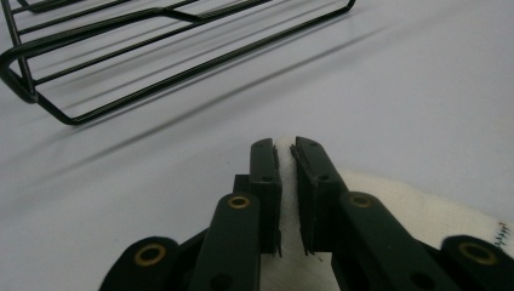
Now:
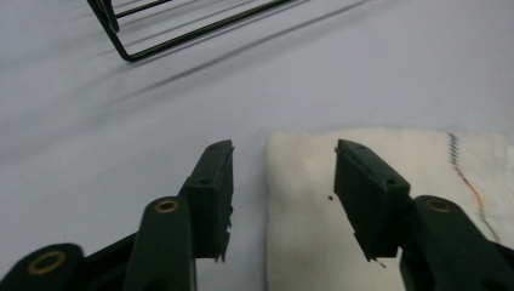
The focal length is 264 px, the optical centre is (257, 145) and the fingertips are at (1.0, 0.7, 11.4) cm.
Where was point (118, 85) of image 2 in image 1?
[56, 155]
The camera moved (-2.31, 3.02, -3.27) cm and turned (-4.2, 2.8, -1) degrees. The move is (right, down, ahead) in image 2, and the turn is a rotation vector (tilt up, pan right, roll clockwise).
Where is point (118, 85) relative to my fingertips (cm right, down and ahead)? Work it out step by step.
Match in image 1: (56, 155)
Lens distortion: small
Without the rotation = (56, 155) rotated by (4.2, -2.8, 1) degrees = (35, 132)
Shift in x = 35 - 118 = -83 px
Pixels from centre = 35 - 257 = -222 px
Depth = (focal length · move right - pixels from centre · move ahead) / shift = (264 · (-2.31) - (-222) · (-3.27)) / (-83) = (-609.84 - 725.94) / (-83) = -1335.78 / (-83) = 16.1 cm
Right of the camera = (x - centre x) · depth / focal length = (118 - 257) · 16.1 / 264 = -8.5 cm
Down from the camera = (y - centre y) · depth / focal length = (85 - 145) · 16.1 / 264 = -3.7 cm
Offset = (right, down, depth) - fingertips = (-8.5, -3.7, 16.1) - (1.0, 0.7, 11.4) = (-9.5, -4.4, 4.7) cm
If I closed now, would that point be between the fingertips? no
